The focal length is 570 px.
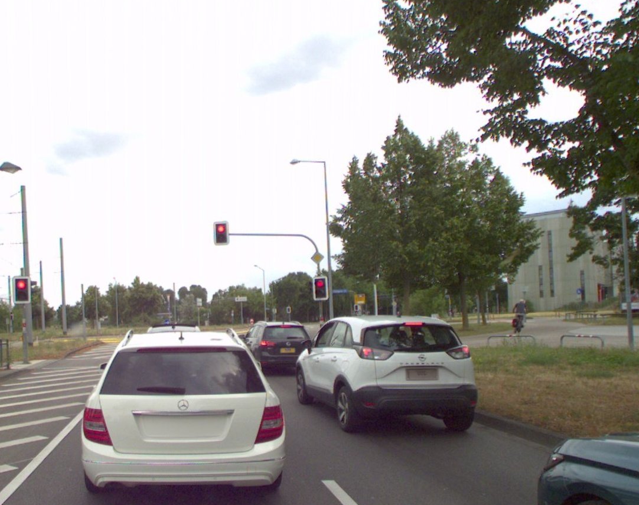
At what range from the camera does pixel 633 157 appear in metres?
8.32

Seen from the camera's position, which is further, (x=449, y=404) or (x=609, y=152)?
(x=609, y=152)

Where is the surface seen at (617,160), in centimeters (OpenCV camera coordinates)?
(362, -108, 882)

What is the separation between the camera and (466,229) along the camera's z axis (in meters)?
39.5

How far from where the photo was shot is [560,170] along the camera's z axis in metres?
9.69

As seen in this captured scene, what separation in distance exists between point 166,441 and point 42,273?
214 ft

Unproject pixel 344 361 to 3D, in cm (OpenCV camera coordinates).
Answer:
(27, 147, 804)

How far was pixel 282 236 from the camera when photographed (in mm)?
24914

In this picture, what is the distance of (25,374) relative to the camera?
49.4ft

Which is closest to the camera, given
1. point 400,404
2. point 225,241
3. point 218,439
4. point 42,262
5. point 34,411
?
point 218,439

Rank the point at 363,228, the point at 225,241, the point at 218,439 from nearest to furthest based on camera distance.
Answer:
1. the point at 218,439
2. the point at 363,228
3. the point at 225,241

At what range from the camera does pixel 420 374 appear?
25.6 ft

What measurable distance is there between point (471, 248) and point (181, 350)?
3686 centimetres

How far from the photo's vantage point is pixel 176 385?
13.9ft

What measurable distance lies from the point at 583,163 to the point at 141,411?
750 cm

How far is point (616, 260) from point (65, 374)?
55.9m

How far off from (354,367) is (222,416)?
375 centimetres

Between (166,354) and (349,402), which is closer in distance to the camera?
(166,354)

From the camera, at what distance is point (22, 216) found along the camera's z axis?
27.5 metres

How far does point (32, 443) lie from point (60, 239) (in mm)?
44961

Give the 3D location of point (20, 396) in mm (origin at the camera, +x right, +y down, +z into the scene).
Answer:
(-6106, 2876, 10451)

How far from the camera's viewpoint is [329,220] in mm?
31862

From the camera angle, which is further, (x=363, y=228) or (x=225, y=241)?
(x=225, y=241)
